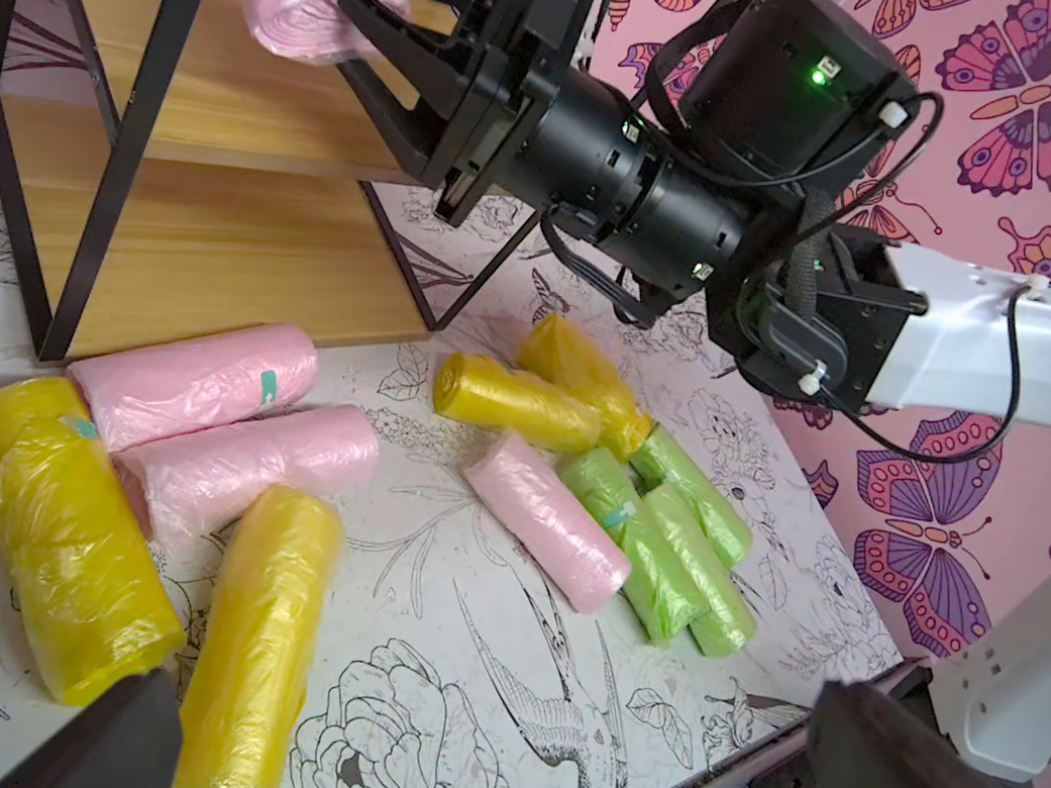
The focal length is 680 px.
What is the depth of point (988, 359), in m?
0.287
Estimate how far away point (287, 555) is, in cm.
35.5
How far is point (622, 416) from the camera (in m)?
0.611
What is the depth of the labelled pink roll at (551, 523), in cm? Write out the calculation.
Real size ≈ 13.5 cm
Endpoints: (489, 451), (614, 596)
Size in the image = √((614 - 489)² + (596 - 451)²) = 191 px
Distance = focal length · real size / size in the image = 680 · 13.5 / 191 = 48.1 cm
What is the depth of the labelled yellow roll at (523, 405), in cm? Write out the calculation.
Real size ≈ 14.9 cm
Endpoints: (436, 377), (601, 431)
Size in the image = √((601 - 436)² + (431 - 377)²) = 174 px
Distance = focal length · real size / size in the image = 680 · 14.9 / 174 = 58.2 cm
